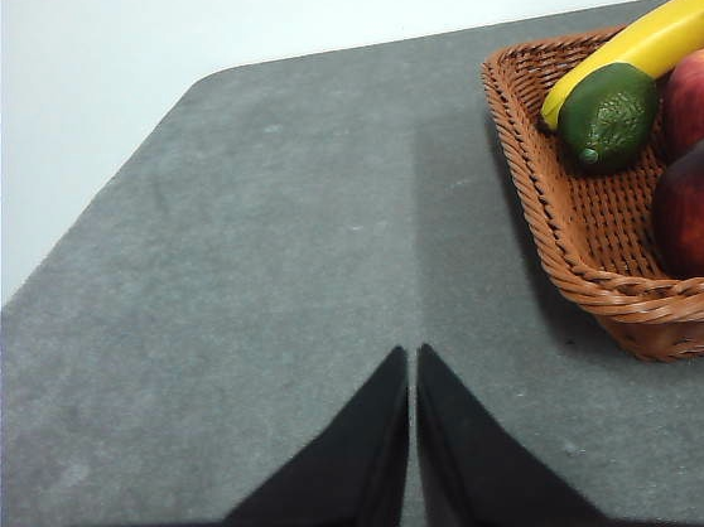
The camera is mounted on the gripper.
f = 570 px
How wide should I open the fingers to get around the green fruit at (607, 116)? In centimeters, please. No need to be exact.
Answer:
Around 5 cm, I'd say.
